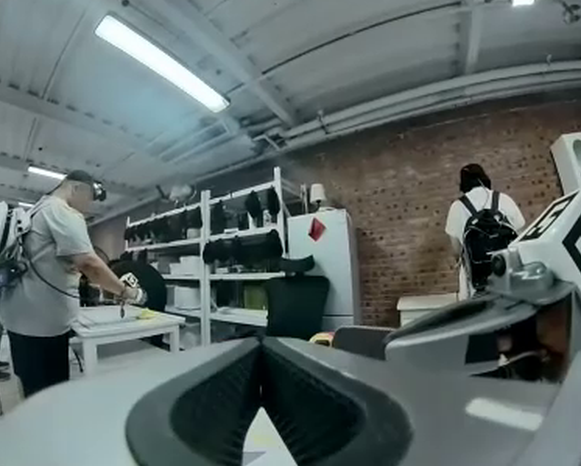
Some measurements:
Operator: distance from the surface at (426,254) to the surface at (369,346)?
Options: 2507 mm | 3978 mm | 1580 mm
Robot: 1580 mm
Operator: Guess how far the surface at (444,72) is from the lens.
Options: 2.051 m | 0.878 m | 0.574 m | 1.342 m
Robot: 2.051 m
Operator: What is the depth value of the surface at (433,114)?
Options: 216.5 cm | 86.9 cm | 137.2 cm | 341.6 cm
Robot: 216.5 cm
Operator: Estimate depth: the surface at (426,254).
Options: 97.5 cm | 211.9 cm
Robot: 211.9 cm
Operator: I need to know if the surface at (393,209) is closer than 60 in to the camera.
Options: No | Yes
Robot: No
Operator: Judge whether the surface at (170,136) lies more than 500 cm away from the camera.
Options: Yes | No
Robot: No
